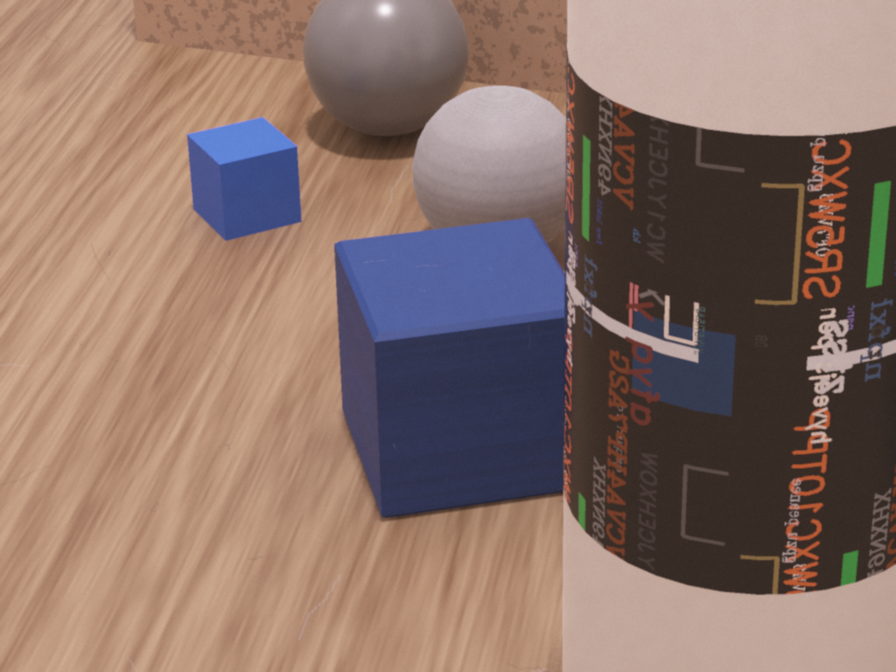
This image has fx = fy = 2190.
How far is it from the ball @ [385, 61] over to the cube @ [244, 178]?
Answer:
53mm
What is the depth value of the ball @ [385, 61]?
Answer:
545mm
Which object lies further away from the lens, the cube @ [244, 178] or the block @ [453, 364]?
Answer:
The cube
